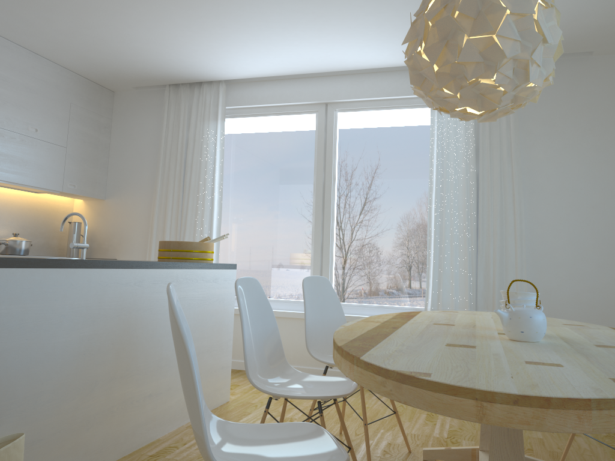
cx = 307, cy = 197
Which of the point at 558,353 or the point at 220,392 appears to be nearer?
the point at 558,353

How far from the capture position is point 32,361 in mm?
2066

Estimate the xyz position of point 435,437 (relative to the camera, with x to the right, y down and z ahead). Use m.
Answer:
(0.74, 1.39, 3.07)

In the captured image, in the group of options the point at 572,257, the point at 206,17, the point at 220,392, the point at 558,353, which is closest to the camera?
the point at 558,353

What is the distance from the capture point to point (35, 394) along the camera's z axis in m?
2.08

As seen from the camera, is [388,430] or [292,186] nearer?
[388,430]

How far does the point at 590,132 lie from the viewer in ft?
13.7

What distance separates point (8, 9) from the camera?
382 centimetres

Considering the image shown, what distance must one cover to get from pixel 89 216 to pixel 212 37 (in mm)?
2494

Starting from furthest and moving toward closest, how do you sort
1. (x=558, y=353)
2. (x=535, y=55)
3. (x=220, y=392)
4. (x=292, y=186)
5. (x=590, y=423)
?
(x=292, y=186) > (x=220, y=392) > (x=535, y=55) > (x=558, y=353) > (x=590, y=423)

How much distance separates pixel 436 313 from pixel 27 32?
3.73m

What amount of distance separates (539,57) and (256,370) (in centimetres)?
166

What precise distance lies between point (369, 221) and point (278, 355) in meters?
2.46

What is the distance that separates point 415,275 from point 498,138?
133cm

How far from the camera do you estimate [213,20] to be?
3.87 m

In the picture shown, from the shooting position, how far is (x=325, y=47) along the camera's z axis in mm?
4272

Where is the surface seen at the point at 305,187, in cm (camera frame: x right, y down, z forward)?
(-2, -9, 494)

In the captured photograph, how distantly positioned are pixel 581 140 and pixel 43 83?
457cm

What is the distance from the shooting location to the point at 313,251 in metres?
4.82

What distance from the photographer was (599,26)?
12.3 ft

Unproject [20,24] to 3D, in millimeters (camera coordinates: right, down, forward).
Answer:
(-2192, -1318, 4054)

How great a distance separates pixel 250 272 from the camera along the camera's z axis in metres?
4.99

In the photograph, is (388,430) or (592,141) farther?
(592,141)
